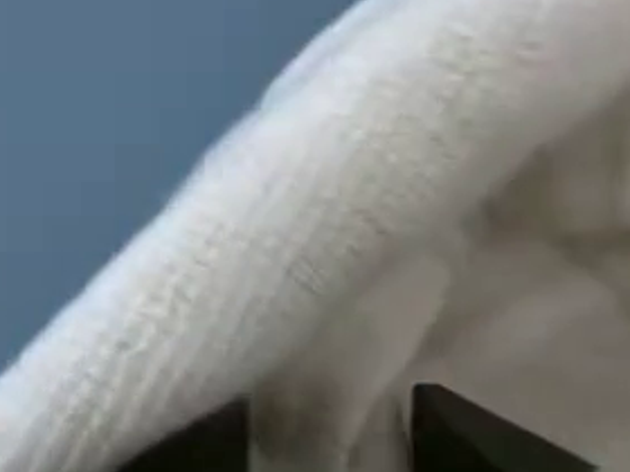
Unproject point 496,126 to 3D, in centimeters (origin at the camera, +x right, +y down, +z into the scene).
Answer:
(2.0, -1.2, 8.6)

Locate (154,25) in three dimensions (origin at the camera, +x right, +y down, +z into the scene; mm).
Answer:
(-37, -48, 168)

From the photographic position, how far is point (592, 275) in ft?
0.395

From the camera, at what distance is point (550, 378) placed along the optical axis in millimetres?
117

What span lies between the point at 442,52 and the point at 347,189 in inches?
0.75

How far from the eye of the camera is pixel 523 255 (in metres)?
0.120

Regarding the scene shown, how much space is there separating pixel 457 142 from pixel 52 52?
11.8 cm

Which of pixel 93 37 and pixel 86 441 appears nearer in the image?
pixel 86 441

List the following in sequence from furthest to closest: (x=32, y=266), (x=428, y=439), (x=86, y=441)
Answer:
(x=32, y=266) → (x=428, y=439) → (x=86, y=441)

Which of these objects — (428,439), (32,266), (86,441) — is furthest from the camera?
(32,266)

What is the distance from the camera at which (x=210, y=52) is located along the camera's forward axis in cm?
16.3

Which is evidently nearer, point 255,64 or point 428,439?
point 428,439

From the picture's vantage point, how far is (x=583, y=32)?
0.289 feet

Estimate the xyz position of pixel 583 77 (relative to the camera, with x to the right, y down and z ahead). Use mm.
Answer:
(31, -18, 89)

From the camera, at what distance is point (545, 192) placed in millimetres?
116

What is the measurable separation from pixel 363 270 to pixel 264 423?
3.1 cm

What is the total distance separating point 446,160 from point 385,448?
0.046 m

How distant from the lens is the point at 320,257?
7.9 cm

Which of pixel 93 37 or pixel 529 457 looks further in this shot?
pixel 93 37

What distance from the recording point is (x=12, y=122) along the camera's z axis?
0.528 feet

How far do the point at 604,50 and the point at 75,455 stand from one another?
0.074m

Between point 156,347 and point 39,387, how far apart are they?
12 mm

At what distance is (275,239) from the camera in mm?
77
